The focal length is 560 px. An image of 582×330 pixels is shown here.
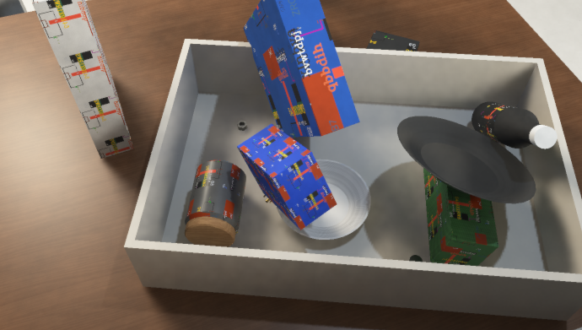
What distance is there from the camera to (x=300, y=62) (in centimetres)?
70.4

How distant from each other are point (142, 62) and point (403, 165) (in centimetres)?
54.1

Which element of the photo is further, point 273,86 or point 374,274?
point 273,86

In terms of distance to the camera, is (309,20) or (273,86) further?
(273,86)

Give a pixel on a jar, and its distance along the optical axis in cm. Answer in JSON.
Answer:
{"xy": [215, 204], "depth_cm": 80.2}

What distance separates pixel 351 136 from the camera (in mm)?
979

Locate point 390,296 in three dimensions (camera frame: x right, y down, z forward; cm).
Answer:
(13.6, 18.0, 77.3)

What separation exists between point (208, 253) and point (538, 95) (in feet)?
1.918

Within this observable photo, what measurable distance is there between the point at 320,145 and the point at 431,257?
270 mm

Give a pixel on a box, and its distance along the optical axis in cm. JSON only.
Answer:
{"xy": [77, 47], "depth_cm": 76.6}

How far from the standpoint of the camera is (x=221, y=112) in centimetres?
101.1

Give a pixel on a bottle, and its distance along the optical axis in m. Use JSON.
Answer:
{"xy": [512, 126], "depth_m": 0.814}

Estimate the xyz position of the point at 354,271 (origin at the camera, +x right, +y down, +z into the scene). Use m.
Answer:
(0.081, 0.136, 0.720)

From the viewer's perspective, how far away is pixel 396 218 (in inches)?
34.71

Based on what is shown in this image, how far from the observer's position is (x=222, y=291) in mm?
807

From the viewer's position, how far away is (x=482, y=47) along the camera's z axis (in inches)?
44.05

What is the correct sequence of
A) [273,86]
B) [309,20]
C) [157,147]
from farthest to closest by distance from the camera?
[273,86], [157,147], [309,20]

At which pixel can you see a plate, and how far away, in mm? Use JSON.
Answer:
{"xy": [466, 159], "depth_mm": 828}

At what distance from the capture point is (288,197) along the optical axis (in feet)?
2.360

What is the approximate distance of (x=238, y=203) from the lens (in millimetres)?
830

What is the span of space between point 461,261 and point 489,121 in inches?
9.03
